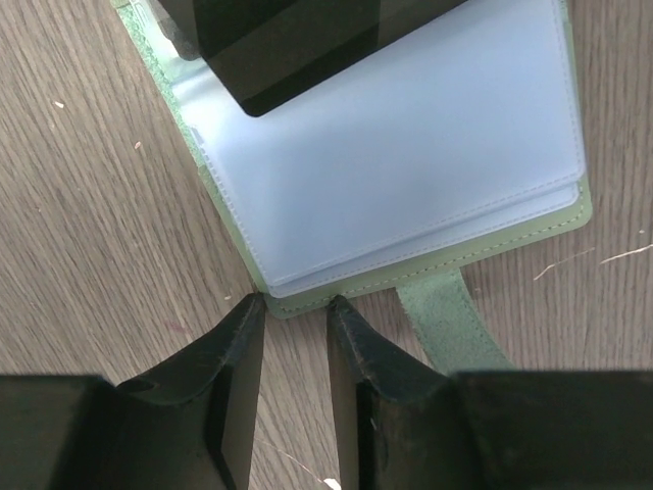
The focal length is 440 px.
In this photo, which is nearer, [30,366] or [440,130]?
[440,130]

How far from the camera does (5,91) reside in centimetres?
11.7

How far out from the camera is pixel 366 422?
61 millimetres

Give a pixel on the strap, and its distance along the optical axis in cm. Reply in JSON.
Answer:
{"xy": [446, 316], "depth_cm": 14.7}

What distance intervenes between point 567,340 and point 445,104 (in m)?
0.100

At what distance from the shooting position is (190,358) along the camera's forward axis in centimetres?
8.7

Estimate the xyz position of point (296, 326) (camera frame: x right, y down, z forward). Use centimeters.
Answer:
(-1.1, 2.8, 15.4)

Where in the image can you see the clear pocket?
[406, 153]

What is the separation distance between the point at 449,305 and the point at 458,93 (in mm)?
67

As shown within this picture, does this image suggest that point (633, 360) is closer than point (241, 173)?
No

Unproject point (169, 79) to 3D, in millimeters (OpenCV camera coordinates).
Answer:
(-41, -43, 112)

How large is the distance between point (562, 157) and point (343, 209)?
6.2 centimetres

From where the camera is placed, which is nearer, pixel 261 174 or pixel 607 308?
pixel 261 174

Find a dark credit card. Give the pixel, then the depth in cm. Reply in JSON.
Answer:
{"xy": [322, 51], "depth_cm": 10.3}

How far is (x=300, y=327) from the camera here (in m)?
0.154

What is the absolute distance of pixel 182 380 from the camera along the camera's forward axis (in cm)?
7.4

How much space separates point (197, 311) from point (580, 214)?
12.7 cm

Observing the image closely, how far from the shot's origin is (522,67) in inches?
4.46

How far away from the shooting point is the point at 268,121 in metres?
0.117

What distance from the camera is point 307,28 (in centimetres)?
9.8
